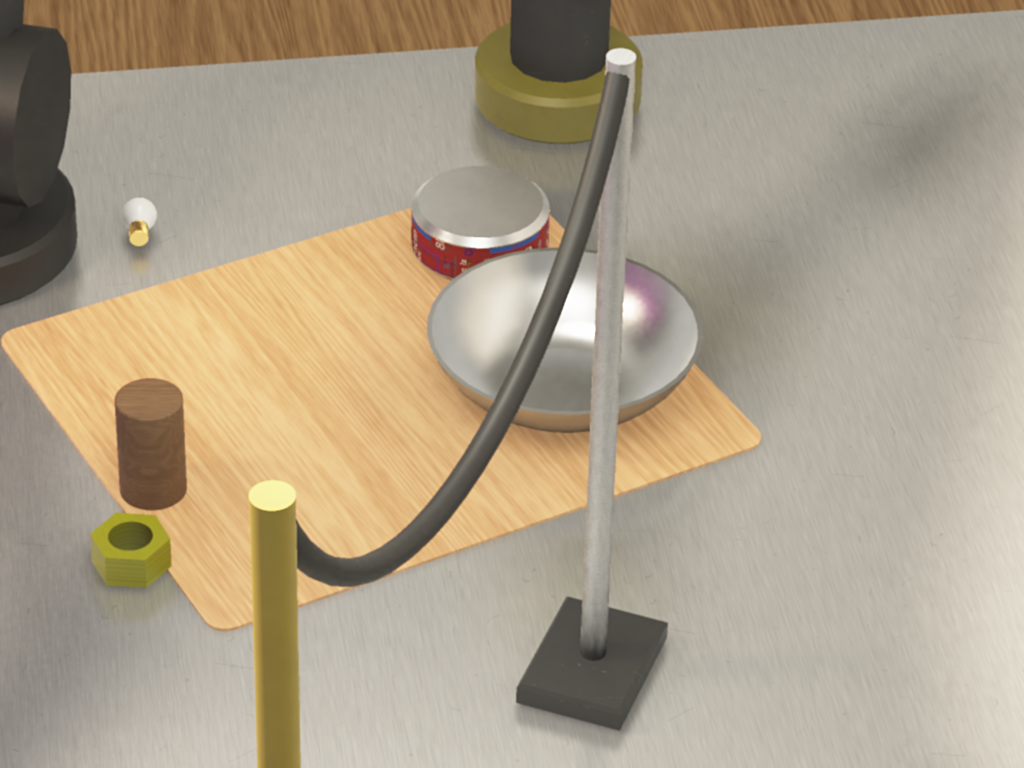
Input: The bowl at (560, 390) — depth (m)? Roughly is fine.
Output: 2.2
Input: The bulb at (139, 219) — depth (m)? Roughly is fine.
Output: 2.3
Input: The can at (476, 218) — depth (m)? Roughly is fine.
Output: 2.2
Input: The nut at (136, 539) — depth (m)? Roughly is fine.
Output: 2.0
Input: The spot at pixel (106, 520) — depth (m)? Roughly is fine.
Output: 2.0
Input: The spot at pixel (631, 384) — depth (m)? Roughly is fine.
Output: 2.2
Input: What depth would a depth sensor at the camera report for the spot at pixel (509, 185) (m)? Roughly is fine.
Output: 2.3
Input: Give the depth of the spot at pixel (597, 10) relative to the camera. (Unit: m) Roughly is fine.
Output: 2.3
